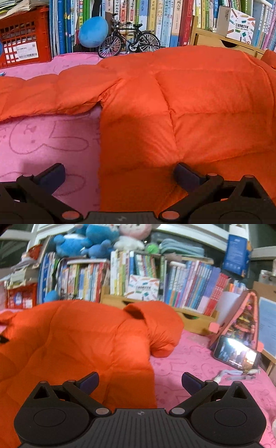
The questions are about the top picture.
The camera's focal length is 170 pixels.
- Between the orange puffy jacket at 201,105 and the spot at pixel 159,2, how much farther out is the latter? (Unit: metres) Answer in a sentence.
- The camera's distance to the spot at pixel 159,2 is greater than its distance to the orange puffy jacket at 201,105 by 0.21 m.
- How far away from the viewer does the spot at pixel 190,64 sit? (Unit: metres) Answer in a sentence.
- The spot at pixel 190,64 appears at a camera distance of 0.20 m.
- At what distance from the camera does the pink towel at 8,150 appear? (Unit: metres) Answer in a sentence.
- The distance from the camera to the pink towel at 8,150 is 0.15 m.
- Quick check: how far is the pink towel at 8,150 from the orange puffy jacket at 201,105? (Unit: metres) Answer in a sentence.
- The distance from the pink towel at 8,150 to the orange puffy jacket at 201,105 is 0.22 m.
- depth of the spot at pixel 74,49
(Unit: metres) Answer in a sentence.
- From the viewpoint of this photo, the spot at pixel 74,49 is 0.38 m away.
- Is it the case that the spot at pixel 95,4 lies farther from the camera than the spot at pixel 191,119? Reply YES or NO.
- YES
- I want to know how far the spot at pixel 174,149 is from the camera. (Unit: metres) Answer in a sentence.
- Along the camera's viewing axis, the spot at pixel 174,149 is 0.14 m out.
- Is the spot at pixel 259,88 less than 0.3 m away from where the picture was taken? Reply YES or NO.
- YES
